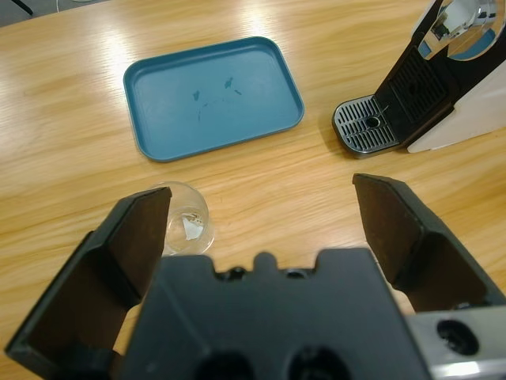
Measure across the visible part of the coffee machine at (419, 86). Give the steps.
Actual size ≈ 15.6 cm
Endpoints: (419, 20), (419, 150)
Size in pixels = 150 - 20 = 130 px
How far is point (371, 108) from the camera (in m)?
0.333
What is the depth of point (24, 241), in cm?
27.9
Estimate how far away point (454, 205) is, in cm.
32.6
